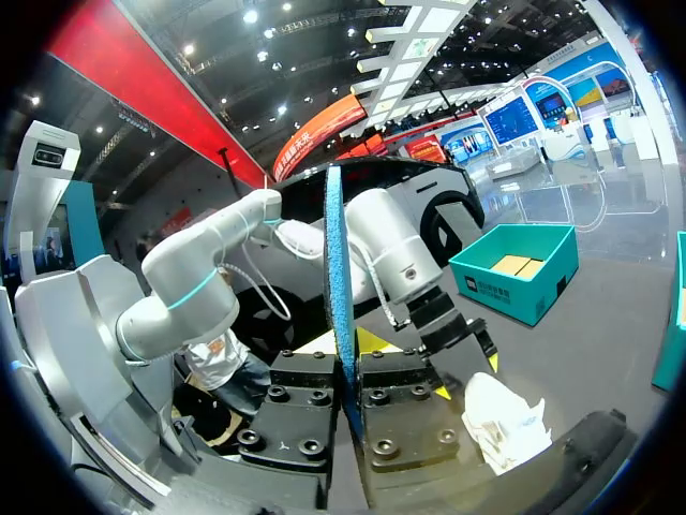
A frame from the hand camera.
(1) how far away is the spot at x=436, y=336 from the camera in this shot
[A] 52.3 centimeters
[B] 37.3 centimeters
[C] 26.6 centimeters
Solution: C
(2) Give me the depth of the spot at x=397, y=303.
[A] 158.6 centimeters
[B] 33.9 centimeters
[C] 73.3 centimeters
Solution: B
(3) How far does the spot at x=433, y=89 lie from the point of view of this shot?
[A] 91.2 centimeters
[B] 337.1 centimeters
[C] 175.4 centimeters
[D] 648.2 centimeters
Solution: D
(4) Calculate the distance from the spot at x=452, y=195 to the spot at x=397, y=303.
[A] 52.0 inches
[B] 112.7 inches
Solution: B
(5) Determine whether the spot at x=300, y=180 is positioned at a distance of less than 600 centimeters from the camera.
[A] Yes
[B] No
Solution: A
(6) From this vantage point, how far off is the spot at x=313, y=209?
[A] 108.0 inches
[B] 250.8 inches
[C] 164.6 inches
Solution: A
